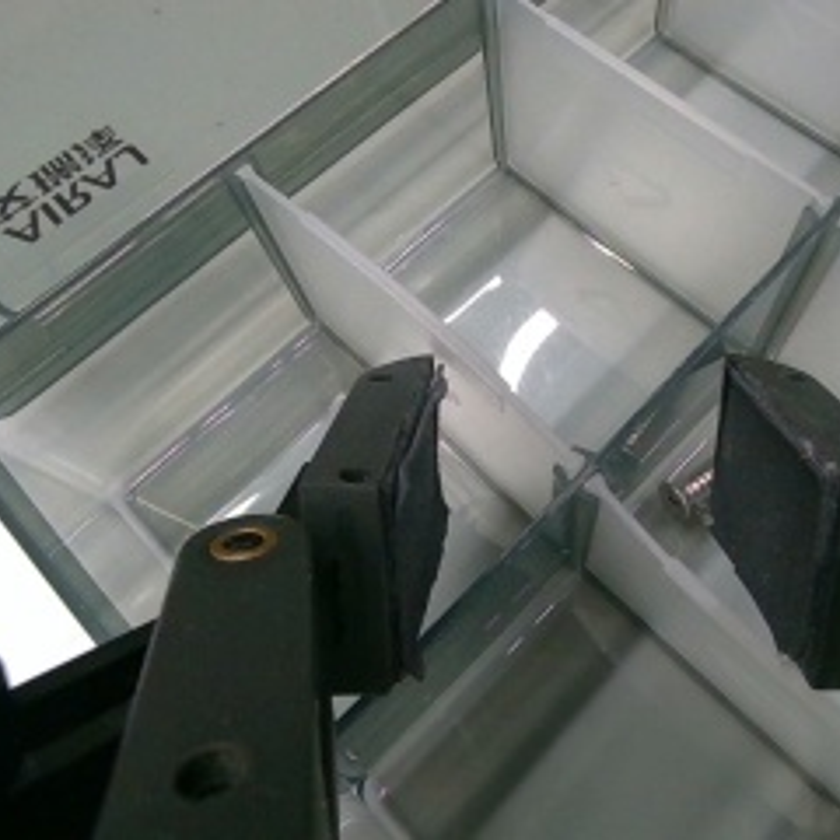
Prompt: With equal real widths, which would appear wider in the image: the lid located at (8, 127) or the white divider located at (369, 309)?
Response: the white divider

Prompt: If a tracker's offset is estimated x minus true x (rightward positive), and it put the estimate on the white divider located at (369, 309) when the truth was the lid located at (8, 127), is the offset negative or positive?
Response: positive

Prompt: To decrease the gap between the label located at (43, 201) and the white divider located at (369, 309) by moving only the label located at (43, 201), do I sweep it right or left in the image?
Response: right

